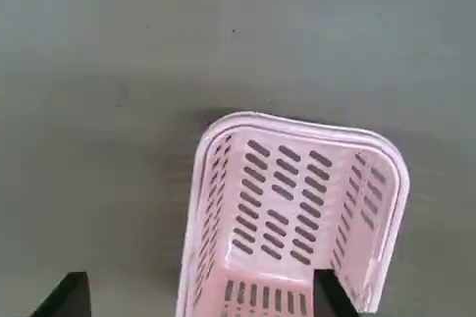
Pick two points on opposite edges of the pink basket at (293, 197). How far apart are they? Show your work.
Real size ≈ 19.7 cm
Opposite edges: (186, 232), (388, 264)
Apparent size = √((388 − 186)² + (264 − 232)²) = 205 px
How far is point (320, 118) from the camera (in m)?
0.489
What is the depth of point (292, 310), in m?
0.492
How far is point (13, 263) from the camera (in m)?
0.593
